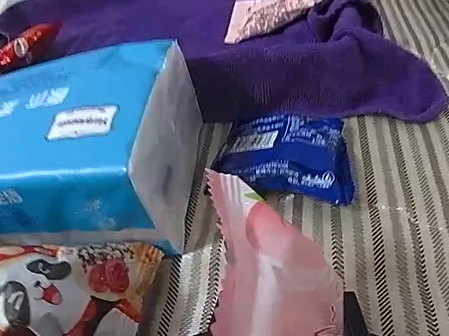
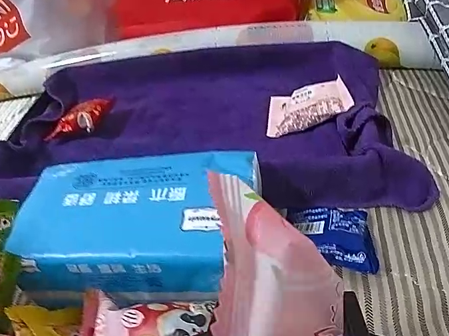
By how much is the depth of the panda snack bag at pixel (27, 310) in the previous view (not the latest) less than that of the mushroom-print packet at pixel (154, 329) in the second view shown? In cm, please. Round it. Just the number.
7
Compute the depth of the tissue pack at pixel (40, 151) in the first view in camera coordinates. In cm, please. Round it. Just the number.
13
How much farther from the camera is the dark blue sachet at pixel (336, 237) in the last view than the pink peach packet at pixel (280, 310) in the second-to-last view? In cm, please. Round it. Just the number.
16
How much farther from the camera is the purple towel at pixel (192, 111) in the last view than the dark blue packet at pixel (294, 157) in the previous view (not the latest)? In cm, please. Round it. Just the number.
22
